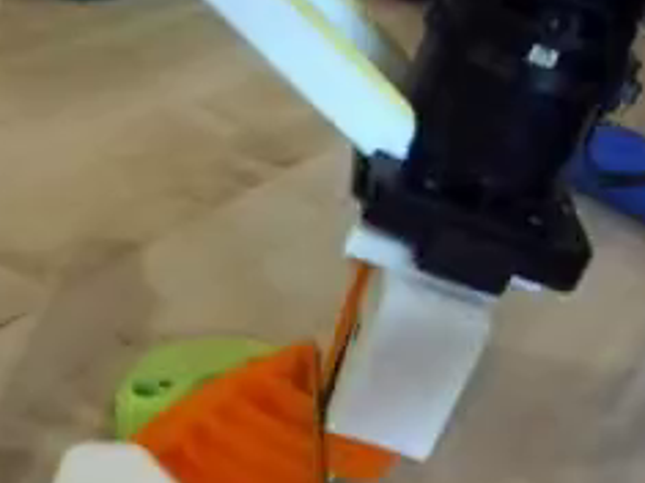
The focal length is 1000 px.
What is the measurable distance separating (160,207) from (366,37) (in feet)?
0.78

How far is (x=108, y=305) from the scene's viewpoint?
1.464 ft

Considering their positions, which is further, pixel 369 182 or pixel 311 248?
pixel 311 248

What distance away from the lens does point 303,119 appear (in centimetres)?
64.9

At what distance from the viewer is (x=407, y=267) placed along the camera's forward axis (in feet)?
0.93

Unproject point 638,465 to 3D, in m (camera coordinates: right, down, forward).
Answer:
(0.136, 0.096, 0.424)

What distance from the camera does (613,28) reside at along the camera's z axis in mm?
272

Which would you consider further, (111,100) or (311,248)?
(111,100)

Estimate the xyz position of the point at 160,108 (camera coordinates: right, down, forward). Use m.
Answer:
(-0.099, -0.081, 0.621)

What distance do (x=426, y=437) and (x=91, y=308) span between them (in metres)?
0.20

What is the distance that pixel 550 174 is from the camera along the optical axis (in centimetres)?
28.9

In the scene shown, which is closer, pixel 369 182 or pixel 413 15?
pixel 369 182

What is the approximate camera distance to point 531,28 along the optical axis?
0.27m

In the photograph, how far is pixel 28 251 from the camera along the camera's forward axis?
46.9cm

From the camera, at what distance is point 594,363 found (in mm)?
481

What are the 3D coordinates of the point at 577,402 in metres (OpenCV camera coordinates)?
(0.117, 0.073, 0.452)

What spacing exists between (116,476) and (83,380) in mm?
294

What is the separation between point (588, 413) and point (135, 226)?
0.780ft

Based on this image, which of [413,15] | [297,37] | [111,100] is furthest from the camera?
[413,15]

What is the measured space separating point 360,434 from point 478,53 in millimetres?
116

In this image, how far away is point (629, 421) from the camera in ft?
1.47

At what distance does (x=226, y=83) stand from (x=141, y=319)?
0.27 metres

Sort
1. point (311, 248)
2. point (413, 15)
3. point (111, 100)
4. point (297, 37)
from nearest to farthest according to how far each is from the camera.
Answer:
1. point (297, 37)
2. point (311, 248)
3. point (111, 100)
4. point (413, 15)
